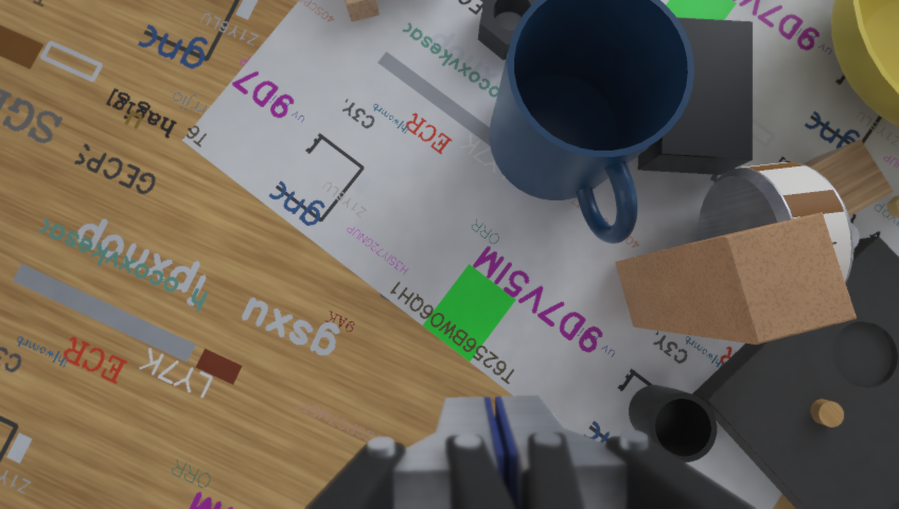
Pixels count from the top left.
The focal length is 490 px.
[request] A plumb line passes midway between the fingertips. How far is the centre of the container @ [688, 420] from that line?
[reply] around 12.5 centimeters
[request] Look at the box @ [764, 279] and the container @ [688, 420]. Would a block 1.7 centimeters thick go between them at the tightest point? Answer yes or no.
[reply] yes
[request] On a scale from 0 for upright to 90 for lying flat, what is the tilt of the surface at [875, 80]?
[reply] around 13°
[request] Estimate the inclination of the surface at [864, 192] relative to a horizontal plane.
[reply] around 0°
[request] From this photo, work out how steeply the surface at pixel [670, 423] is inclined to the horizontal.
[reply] around 0°
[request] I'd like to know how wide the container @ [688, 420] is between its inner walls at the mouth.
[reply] around 3.1 centimeters
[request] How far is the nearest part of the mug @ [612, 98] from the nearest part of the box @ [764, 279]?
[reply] around 1.5 centimeters
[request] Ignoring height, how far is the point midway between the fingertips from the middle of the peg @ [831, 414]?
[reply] around 21.4 centimeters
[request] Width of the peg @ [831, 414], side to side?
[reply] around 1.4 centimeters
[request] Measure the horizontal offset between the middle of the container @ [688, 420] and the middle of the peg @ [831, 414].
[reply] around 9.2 centimeters
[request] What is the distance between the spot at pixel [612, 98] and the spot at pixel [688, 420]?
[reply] around 20.4 centimeters
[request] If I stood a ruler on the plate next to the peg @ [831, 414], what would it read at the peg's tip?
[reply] around 0.7 centimeters
